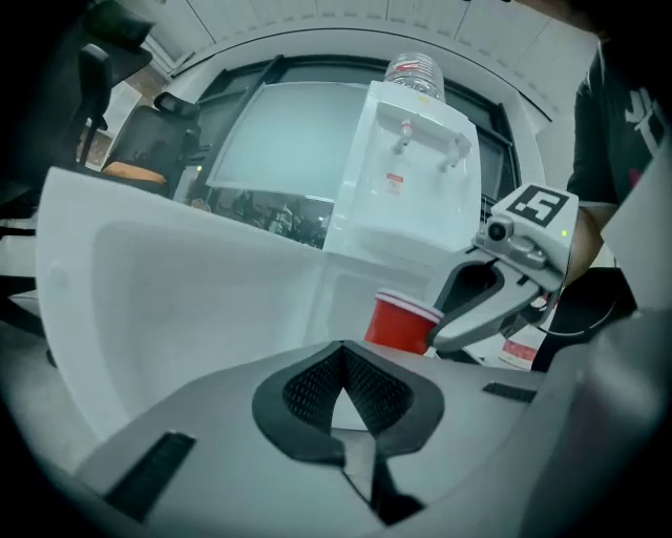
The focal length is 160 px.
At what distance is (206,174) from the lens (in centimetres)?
102.5

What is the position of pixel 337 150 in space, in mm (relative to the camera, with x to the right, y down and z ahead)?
(3, -847, 1015)

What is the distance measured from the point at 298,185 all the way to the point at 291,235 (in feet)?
1.203

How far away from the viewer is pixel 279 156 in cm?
104.4

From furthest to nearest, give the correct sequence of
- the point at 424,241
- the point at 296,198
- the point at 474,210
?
the point at 296,198 → the point at 474,210 → the point at 424,241

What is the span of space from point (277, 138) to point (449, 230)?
142.5 cm

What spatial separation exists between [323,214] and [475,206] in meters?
0.911

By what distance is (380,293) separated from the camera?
124mm

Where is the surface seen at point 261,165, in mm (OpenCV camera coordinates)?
(-589, -790, 1055)

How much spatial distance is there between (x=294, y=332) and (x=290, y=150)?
1.299 metres

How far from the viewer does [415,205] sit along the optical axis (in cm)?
28.7

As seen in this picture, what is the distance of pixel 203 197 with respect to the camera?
105.3 centimetres

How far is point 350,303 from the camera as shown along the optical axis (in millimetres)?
313

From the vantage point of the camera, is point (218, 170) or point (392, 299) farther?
point (218, 170)

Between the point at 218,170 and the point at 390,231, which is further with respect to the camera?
the point at 218,170

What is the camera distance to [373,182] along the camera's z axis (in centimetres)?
28.3

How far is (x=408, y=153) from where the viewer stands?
28.6 cm

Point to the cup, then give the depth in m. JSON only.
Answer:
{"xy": [399, 325], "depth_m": 0.115}
